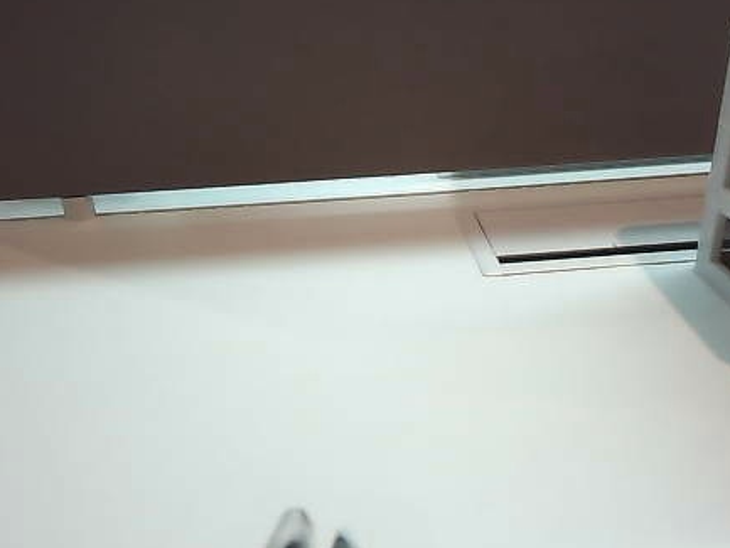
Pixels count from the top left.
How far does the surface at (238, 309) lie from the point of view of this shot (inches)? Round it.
19
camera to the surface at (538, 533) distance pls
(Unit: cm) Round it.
31
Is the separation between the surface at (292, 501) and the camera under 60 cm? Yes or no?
Yes
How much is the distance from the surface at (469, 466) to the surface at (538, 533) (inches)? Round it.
2
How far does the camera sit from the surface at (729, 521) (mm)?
310
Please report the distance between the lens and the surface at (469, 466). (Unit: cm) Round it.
35
